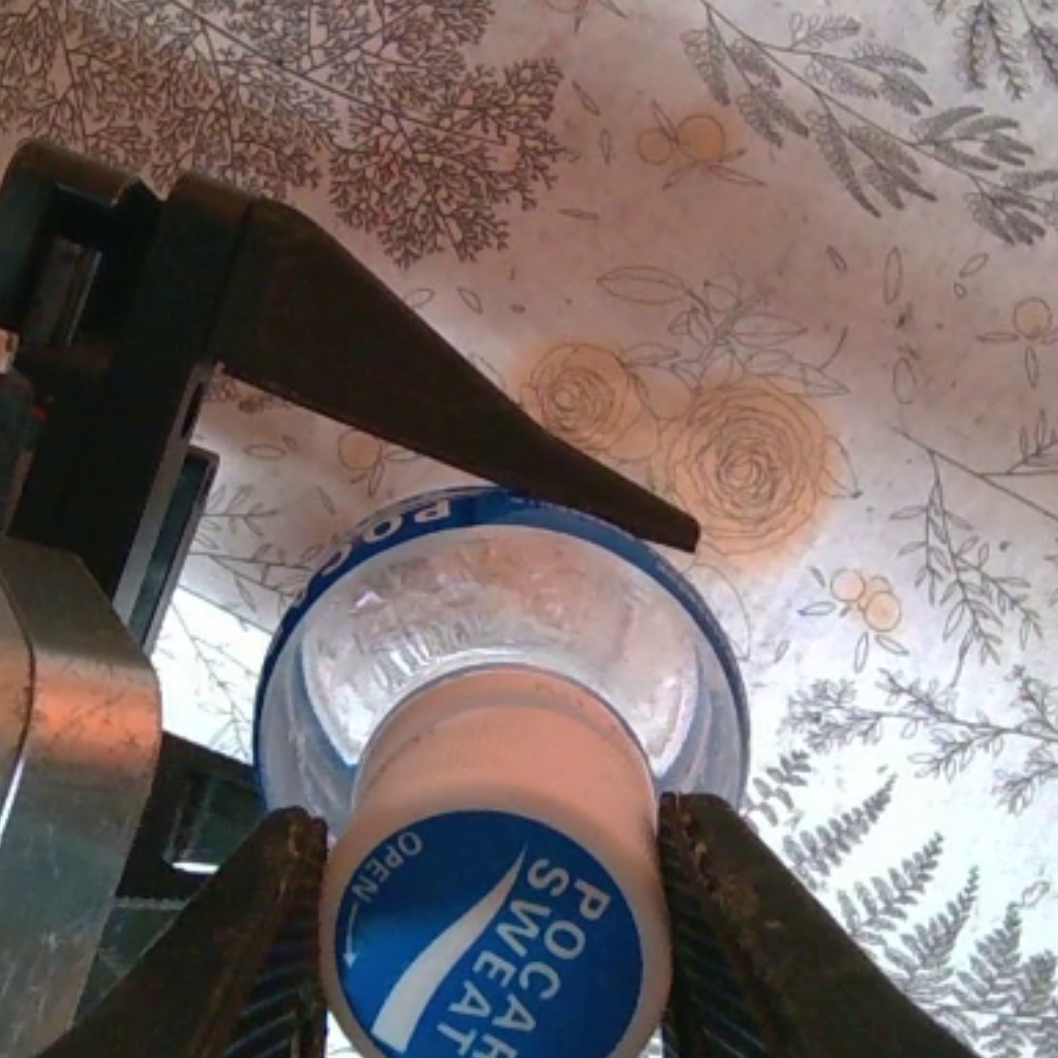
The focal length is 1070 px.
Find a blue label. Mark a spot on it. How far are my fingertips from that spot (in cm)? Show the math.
Where the fingertips would meet: at (488, 857), depth: about 9.6 cm
Blue label: at (490, 954), depth: about 8.7 cm
Ahead = object depth - fingertip depth = 8.7 - 9.6 = -0.9 cm
Right of the fingertips: about 0.0 cm
Down from the fingertips: about 0.5 cm
Straight-line distance = sqrt(ahead^2 + right^2 + down^2) = sqrt((-0.9)^2 + 0.0^2 + 0.5^2) = 1.0 cm
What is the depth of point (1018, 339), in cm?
25.0
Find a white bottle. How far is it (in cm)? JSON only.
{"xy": [496, 674], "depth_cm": 11.2}
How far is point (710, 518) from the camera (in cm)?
25.1
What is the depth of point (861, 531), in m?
0.251
